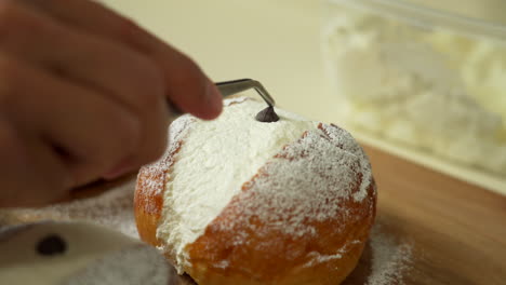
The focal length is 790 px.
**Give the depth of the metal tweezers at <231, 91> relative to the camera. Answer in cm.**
About 27.7 centimeters.

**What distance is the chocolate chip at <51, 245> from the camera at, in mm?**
About 248 millimeters.

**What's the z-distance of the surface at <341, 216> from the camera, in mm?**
About 278 millimeters.

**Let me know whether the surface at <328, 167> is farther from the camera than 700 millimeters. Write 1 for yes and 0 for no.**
0

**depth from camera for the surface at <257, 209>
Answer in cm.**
About 26.9 centimeters.

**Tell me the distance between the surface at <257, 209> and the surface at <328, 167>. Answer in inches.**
About 1.3 inches.

